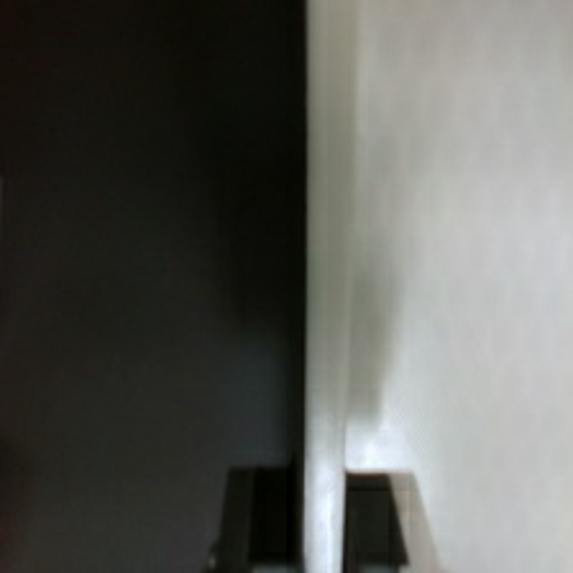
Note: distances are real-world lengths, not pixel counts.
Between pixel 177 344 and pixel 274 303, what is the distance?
0.030 metres

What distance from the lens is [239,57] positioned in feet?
0.334

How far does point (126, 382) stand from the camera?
12.2 centimetres

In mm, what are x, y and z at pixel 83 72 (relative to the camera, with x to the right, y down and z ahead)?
(-53, -30, 104)

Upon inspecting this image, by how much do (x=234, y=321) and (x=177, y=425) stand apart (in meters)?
0.027

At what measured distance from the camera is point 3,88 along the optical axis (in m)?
0.106

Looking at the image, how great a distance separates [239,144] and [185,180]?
16 mm

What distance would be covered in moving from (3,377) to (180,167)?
69mm

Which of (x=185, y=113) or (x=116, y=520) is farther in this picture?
(x=116, y=520)

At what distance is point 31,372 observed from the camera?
0.123 metres

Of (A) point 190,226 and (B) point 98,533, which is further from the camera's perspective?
(B) point 98,533

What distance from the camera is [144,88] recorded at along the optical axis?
10.4cm

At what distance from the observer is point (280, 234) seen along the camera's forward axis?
0.111 m

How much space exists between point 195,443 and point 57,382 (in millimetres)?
43

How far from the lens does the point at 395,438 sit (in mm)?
127

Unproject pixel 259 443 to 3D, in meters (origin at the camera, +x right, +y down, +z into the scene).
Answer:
(-0.010, 0.028, 0.124)

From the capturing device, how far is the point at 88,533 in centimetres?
13.5

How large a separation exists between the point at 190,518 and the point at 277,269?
57 millimetres

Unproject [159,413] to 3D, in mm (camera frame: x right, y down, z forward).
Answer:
(-40, 23, 124)

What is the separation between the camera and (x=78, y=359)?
0.122m
